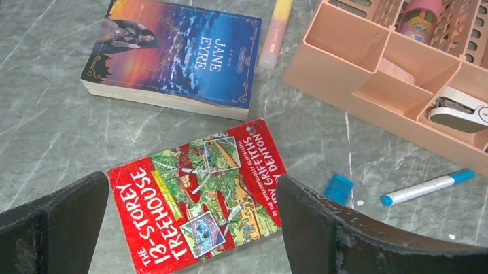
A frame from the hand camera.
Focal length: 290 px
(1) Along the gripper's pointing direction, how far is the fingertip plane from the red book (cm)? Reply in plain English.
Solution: The red book is 8.4 centimeters ahead.
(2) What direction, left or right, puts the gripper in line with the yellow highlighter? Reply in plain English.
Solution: It's right for the yellow highlighter.
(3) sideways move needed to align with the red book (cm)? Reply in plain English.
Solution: About 0.3 centimeters to the right, I think.
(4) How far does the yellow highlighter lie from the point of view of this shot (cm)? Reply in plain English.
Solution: It's roughly 41.0 centimeters from the lens.
